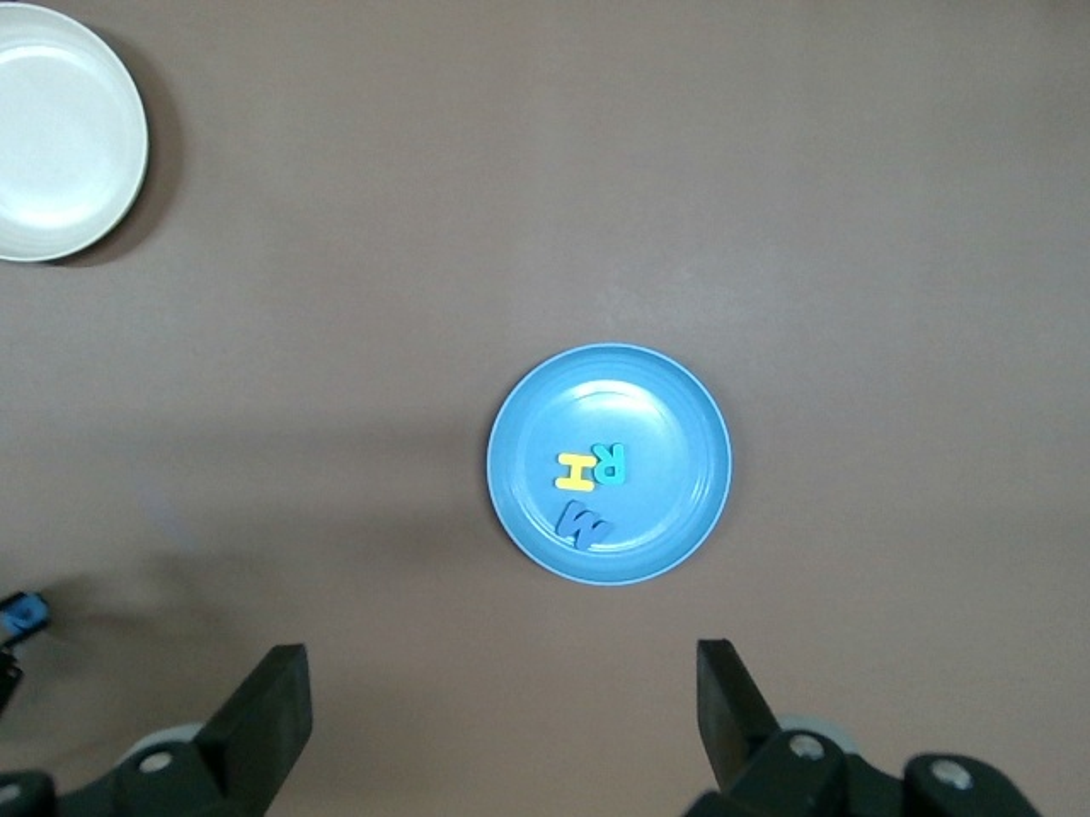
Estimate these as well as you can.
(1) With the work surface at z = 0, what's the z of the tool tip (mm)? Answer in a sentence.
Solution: The tips are 394 mm up.
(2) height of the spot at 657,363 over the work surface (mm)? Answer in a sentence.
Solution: Its height is 17 mm.
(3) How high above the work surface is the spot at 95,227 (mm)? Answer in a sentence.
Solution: It's 17 mm up.
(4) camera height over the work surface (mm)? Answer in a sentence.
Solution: The camera is at 554 mm.
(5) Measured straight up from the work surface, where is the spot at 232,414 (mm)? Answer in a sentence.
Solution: It's 0 mm up.
